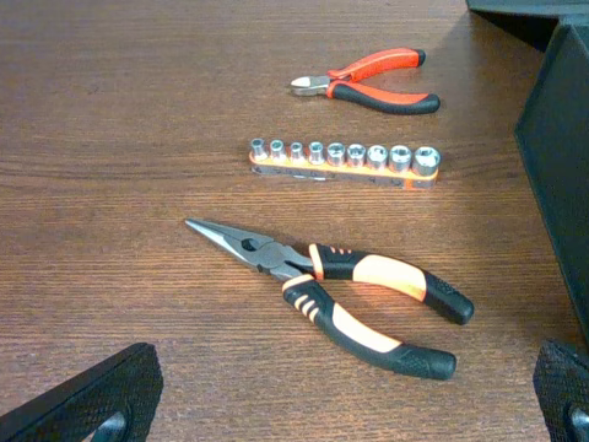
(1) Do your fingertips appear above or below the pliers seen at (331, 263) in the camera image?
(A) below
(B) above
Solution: (A)
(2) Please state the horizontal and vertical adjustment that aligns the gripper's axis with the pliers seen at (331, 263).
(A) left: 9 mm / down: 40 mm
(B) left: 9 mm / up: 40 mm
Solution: (A)
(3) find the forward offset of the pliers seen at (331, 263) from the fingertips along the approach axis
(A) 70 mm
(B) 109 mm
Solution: (B)
